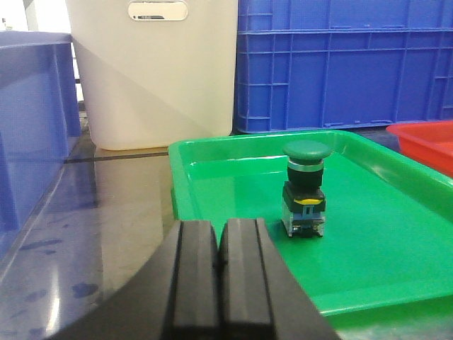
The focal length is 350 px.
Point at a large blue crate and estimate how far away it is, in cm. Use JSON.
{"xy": [258, 14], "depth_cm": 52.7}
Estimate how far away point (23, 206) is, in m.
0.322
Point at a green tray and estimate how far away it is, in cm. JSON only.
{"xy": [383, 254], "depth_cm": 27.1}
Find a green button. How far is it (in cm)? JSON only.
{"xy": [302, 151], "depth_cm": 27.0}
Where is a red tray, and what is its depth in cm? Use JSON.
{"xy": [427, 150], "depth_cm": 44.1}
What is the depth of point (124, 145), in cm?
52.1
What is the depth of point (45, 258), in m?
0.278
